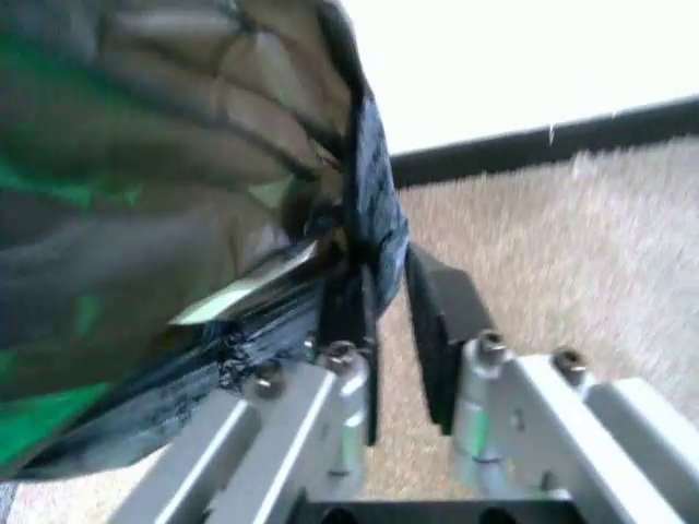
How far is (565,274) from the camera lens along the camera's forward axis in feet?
1.473

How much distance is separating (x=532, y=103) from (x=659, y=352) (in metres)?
0.257

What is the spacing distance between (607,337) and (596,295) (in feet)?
0.141

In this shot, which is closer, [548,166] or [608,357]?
[608,357]

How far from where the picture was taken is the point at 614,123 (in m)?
0.455

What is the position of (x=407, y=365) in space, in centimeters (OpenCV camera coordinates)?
(7.7, 9.6, 44.9)

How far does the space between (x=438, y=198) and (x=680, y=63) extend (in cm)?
29.5

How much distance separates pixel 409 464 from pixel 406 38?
0.362 meters

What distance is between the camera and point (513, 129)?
18.74 inches

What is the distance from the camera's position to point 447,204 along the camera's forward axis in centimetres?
53.9

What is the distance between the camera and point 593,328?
412 millimetres

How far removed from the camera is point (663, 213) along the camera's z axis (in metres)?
0.444

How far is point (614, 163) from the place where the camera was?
1.595 feet

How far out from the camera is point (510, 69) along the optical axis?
418mm

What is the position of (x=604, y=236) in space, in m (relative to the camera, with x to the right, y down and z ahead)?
(0.333, -0.027, 0.454)

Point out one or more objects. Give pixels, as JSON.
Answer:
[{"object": "stretched film", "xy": [131, 218]}]

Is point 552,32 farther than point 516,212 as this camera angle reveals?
No
